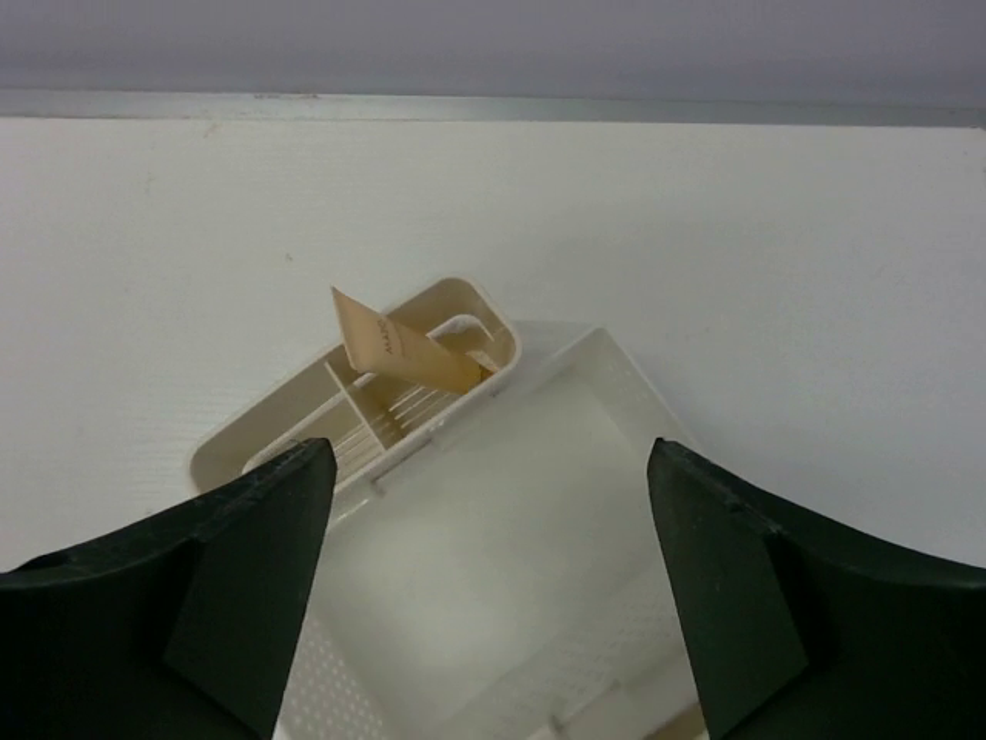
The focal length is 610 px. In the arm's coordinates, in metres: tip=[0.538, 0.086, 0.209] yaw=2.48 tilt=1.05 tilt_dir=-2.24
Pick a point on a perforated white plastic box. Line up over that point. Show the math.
Perforated white plastic box: pixel (490, 602)
Where the gripper would land: (490, 473)
Gap right in the picture ≈ 0.000 m
Gap up in the picture ≈ -0.068 m
Picture right, in the arm's axes = (cos(yaw), sin(yaw)) = (cos(2.48), sin(2.48)) = (-0.789, 0.614)
Picture up, in the arm's axes = (-sin(yaw), cos(yaw)) = (-0.614, -0.789)
Move = gap right × picture right + gap up × picture up = 0.000 × (-0.789, 0.614) + (-0.068) × (-0.614, -0.789) = (0.042, 0.054) m
Goal = tip + move = (0.538, 0.086) + (0.042, 0.054) = (0.580, 0.140) m
Distance to move = √(0.042² + 0.054²) = 0.068 m
Lined up to begin with (within 0.02 m)? 0.068 ≥ 0.02, so no
